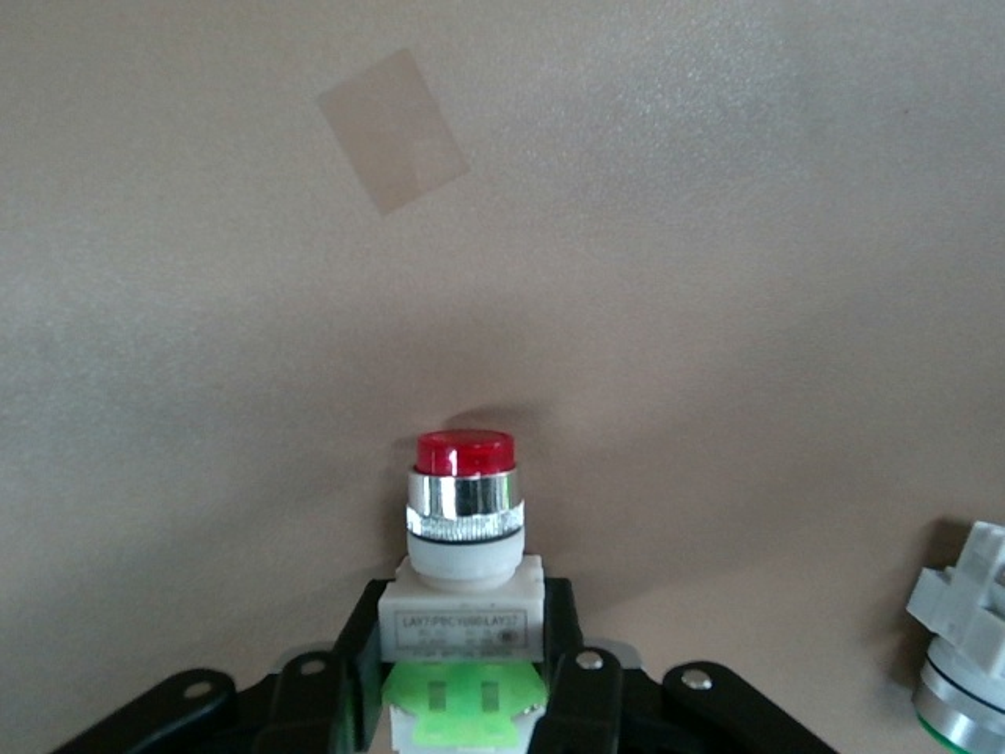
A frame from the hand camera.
length the red button please
(in inches)

About 0.9 inches.

